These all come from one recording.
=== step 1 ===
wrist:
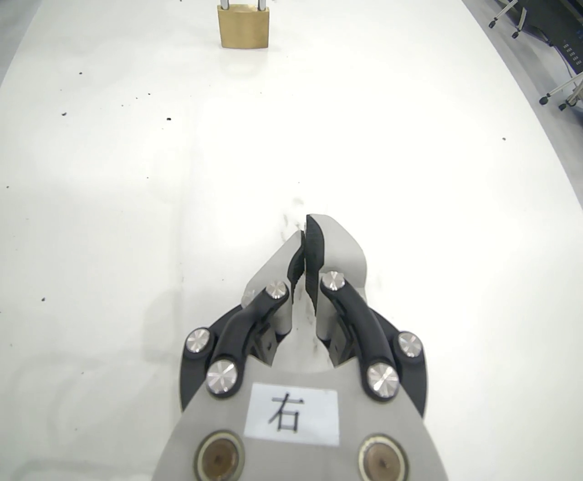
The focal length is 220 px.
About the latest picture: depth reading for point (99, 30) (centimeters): 18.4
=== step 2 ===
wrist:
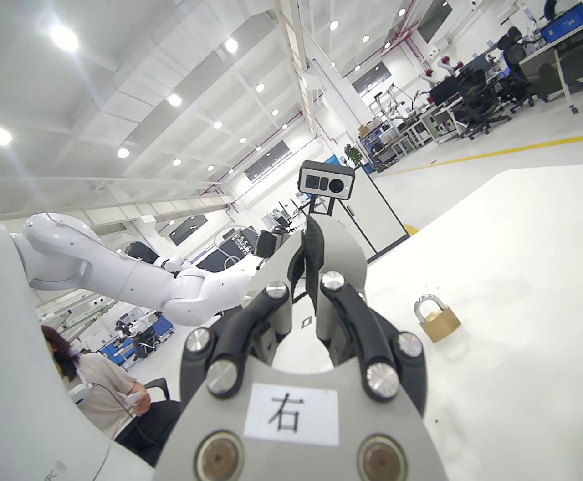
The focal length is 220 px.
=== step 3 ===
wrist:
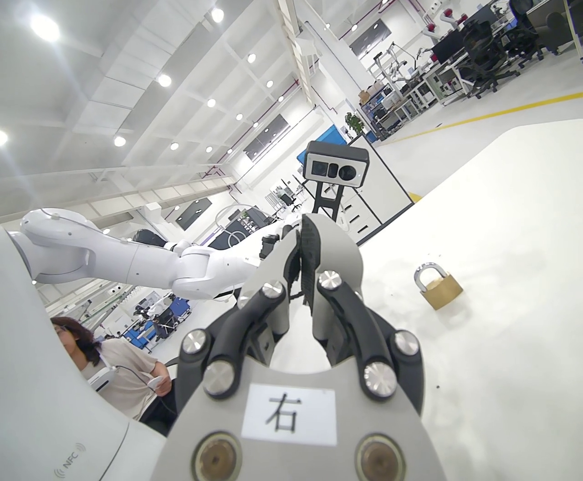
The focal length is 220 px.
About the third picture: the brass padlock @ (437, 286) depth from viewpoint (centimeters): 27.7
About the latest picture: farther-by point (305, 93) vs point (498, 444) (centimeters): 589.4
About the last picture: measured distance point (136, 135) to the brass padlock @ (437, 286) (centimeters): 512.3
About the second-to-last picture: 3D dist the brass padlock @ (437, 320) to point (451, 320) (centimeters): 1.7
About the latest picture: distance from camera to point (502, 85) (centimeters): 318.5
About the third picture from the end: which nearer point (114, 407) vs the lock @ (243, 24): point (114, 407)
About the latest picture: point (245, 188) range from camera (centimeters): 616.3
